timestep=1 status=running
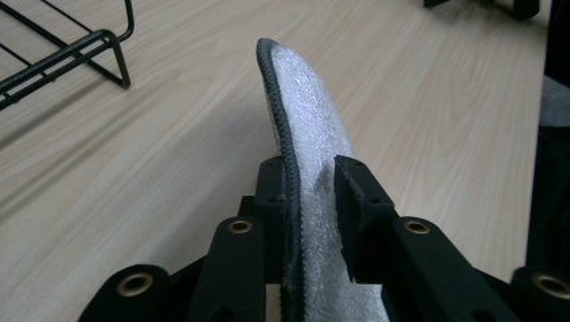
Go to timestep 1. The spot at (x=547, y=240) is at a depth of 0.260 m.
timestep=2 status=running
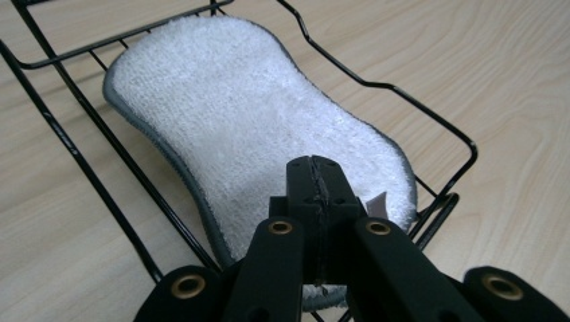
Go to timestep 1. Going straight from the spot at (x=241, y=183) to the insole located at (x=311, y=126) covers 0.063 m.
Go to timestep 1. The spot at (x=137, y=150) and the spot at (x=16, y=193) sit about 0.057 m from each other.
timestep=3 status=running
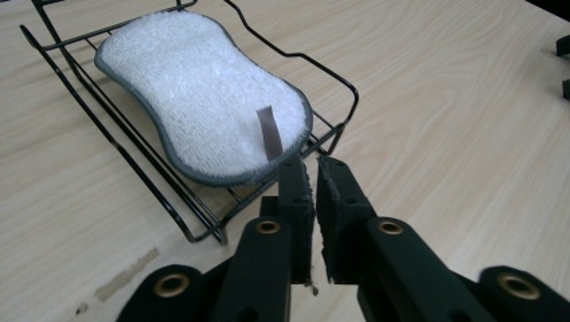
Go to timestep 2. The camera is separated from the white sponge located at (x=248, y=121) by 0.131 m.
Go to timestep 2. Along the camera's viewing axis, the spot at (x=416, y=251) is 0.062 m out.
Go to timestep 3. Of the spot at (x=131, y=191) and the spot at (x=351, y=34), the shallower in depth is the spot at (x=131, y=191).
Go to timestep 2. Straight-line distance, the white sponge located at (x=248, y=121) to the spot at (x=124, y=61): 0.070 m.
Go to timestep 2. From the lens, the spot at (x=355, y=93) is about 0.227 m away.
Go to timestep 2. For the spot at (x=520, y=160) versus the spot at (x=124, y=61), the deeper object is the spot at (x=520, y=160).
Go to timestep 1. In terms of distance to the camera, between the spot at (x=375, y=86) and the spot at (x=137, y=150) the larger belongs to the spot at (x=375, y=86).
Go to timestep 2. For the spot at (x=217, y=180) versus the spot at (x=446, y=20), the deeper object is the spot at (x=446, y=20).
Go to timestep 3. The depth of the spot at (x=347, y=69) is 0.305 m.
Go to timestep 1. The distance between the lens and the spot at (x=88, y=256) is 0.133 m.
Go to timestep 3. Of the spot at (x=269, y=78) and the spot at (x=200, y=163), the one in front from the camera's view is the spot at (x=200, y=163).
